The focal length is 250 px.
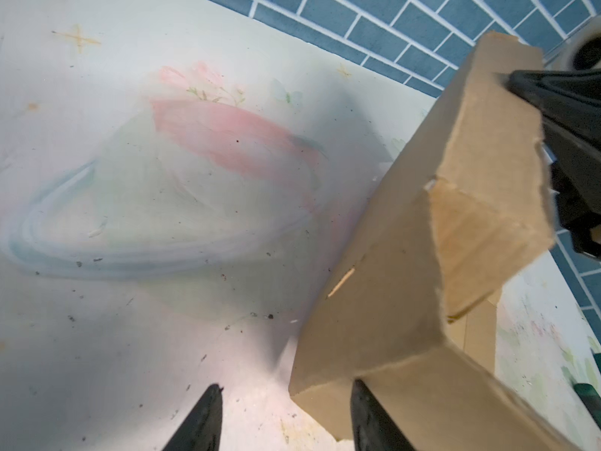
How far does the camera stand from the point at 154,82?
0.227 m

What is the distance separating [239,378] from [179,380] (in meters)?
0.038

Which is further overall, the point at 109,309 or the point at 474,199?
the point at 109,309

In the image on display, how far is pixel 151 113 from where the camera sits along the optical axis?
8.33 inches

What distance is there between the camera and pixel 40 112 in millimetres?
168

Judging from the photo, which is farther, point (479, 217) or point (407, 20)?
point (407, 20)

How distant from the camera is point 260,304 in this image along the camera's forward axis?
18.9 centimetres

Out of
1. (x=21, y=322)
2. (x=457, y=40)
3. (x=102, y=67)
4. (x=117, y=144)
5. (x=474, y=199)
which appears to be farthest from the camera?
(x=457, y=40)

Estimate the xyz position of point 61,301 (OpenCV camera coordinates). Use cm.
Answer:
(-13.4, 3.9, 13.1)

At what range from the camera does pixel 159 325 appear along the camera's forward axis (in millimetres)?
150

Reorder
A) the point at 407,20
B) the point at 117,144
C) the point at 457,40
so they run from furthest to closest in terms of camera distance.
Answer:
the point at 457,40 → the point at 407,20 → the point at 117,144

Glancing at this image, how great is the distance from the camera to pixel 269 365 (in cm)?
17.2

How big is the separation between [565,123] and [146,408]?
257 millimetres

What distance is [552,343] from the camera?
0.412 metres

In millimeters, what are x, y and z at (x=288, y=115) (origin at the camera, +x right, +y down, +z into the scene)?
(-16, -117, 304)

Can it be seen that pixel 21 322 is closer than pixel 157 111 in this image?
Yes

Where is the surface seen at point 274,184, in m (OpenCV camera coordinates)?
(-0.026, -0.035, 0.248)

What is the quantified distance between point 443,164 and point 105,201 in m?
0.194

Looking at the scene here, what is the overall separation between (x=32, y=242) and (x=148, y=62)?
17.5 cm

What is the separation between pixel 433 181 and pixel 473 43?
61.0 cm

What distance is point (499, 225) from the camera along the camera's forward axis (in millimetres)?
82

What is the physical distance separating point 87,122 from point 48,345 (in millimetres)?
144

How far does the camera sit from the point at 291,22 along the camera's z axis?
1.315 feet
